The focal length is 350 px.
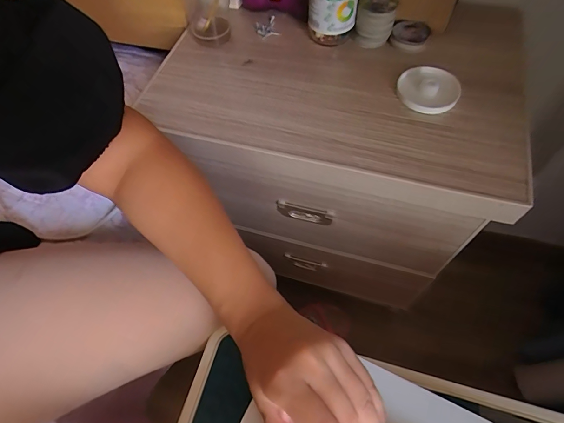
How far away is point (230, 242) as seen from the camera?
0.293 metres

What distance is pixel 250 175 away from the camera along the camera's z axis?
43.5 centimetres

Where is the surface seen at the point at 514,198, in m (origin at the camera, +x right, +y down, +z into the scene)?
(0.223, -0.012, 0.339)

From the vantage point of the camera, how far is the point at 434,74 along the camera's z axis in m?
0.421

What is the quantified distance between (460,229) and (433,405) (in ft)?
0.682

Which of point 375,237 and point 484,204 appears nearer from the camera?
point 484,204

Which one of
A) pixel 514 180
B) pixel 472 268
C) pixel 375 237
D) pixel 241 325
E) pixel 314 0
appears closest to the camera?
pixel 241 325

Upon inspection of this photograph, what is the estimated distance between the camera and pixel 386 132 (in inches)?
15.24

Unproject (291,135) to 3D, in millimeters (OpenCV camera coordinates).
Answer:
(10, -85, 395)

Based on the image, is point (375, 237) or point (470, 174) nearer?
point (470, 174)

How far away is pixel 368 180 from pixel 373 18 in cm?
21.6

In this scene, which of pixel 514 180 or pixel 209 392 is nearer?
pixel 514 180

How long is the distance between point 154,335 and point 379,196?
0.271m

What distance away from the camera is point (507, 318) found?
0.831 m

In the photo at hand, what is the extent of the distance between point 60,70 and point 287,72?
0.268 m

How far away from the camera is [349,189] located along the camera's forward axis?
40.0 cm

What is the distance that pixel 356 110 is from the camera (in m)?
0.404

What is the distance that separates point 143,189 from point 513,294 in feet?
2.856

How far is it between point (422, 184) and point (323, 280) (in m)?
0.360

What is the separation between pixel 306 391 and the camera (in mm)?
210

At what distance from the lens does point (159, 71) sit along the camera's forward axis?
457 millimetres

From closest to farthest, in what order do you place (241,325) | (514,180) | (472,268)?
(241,325) → (514,180) → (472,268)

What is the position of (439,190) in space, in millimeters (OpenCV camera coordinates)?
(156, -21, 353)
